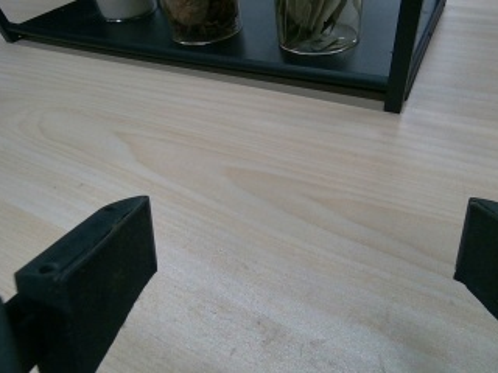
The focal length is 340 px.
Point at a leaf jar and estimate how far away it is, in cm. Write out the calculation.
Pixel: (318, 24)
Opposite edges: (277, 27), (358, 27)
Span in the image = 358 - 277 = 81 px
Physical span ≈ 5.9 cm
Distance from the camera = focal length × physical span / span in the image = 340 × 5.9 / 81 = 24.8 cm
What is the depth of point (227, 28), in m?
0.281
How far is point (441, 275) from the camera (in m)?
0.129
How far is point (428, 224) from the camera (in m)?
0.146
